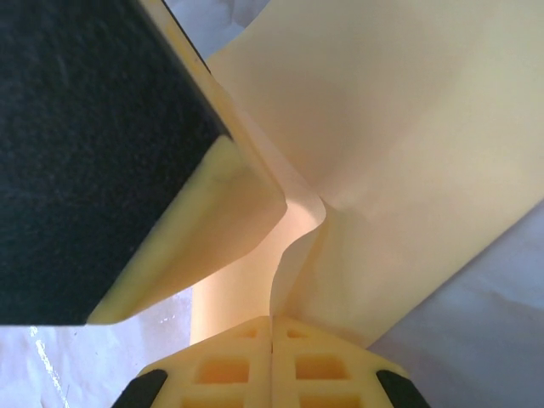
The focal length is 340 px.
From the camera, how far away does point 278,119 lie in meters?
0.104

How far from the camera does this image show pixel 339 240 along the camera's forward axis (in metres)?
0.091

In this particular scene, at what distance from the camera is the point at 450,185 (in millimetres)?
80

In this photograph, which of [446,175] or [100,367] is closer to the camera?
[446,175]

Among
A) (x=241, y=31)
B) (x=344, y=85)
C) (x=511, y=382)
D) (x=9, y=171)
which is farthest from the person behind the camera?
(x=241, y=31)

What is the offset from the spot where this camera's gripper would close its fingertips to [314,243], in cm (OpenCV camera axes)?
(1.1, -2.5, 0.1)

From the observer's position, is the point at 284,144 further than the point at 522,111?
Yes

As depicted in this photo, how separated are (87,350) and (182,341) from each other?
0.053 m

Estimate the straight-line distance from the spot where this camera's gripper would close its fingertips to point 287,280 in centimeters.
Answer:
1.5

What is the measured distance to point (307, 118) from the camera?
3.91 inches

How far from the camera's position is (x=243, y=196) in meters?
0.054

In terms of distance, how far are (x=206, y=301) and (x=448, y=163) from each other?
8.2cm

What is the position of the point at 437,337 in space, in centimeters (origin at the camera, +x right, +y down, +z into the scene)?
(3.9, 3.1, 7.8)

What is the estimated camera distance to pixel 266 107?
107 mm

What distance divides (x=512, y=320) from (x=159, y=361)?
0.247 feet

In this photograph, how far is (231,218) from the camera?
57 millimetres

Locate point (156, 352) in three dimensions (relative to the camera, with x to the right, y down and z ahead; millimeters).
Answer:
(-41, 52, 119)

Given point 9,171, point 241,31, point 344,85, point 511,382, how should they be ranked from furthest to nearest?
point 241,31 > point 344,85 > point 511,382 > point 9,171

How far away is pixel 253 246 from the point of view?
0.281 ft

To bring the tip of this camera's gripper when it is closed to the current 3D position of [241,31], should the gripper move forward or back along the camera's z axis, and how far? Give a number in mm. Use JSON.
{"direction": "forward", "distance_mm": 21}

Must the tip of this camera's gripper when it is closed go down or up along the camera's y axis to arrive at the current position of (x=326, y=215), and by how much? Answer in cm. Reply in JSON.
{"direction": "up", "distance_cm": 3.3}

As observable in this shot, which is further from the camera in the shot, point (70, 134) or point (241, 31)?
point (241, 31)

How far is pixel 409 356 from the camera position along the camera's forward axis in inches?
3.16

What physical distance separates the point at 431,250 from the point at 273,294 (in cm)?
4.5

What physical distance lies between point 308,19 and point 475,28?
1.83 inches

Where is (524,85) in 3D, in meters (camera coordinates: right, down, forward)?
(0.057, -0.028, 0.074)
